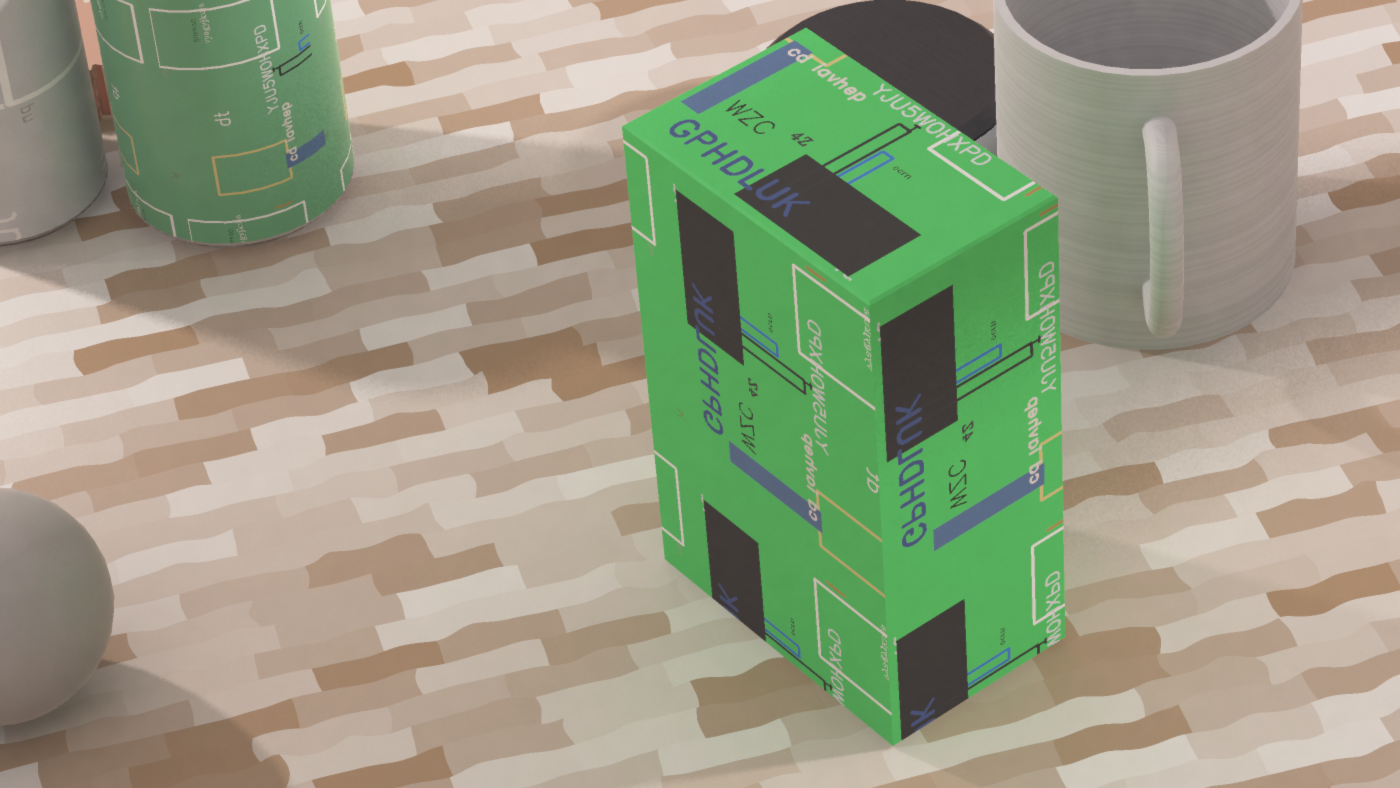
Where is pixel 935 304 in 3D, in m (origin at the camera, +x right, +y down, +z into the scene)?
(0.060, -0.023, 1.114)

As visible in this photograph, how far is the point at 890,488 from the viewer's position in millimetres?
1141

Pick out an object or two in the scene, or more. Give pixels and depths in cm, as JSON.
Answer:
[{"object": "box", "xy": [852, 378], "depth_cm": 112.2}]

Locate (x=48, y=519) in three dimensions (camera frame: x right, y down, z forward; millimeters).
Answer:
(-181, 35, 1206)

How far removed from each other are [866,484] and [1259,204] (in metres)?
0.21

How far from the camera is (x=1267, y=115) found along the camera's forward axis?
1.28 metres

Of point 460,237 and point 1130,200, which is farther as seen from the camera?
point 460,237

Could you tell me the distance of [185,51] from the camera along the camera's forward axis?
1333mm

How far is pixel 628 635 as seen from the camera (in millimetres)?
1242

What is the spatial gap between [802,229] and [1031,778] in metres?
0.17

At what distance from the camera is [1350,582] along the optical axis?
1239mm

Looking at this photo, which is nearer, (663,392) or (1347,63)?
(663,392)

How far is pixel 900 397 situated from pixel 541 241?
0.920 feet

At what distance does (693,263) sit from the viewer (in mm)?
1163

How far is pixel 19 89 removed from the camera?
4.451 ft

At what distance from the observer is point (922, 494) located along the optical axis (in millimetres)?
1151

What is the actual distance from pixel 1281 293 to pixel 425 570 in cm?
28.0

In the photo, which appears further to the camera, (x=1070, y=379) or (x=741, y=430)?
(x=1070, y=379)
